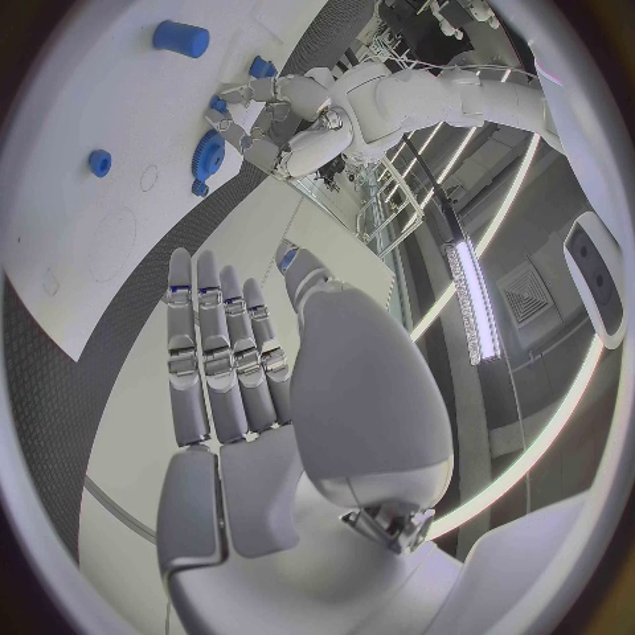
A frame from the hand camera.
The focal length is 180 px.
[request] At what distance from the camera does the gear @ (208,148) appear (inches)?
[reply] 6.4in
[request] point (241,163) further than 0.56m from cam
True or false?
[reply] false
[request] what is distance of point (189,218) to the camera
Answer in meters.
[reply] 0.243m
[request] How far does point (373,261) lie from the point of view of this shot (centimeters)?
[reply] 123.5cm
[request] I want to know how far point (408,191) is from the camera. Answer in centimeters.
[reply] 101.4cm
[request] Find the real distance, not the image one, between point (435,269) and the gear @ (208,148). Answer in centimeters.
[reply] 258.1cm
